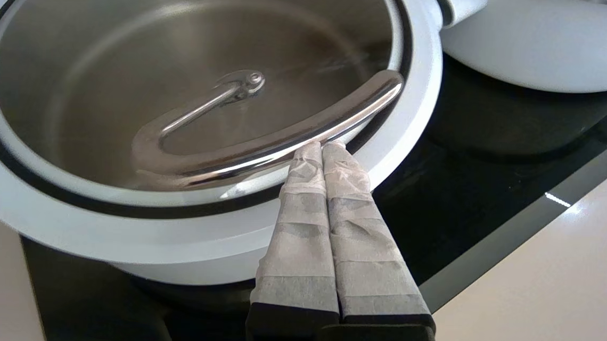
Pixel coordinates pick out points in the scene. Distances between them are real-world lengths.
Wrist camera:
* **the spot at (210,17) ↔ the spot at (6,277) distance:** 28.1 cm
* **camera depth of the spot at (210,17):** 31.8 cm
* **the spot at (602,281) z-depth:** 29.8 cm
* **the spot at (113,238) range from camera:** 16.4 cm
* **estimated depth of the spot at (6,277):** 26.3 cm
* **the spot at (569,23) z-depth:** 31.4 cm
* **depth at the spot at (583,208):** 33.0 cm
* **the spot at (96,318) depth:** 25.4 cm
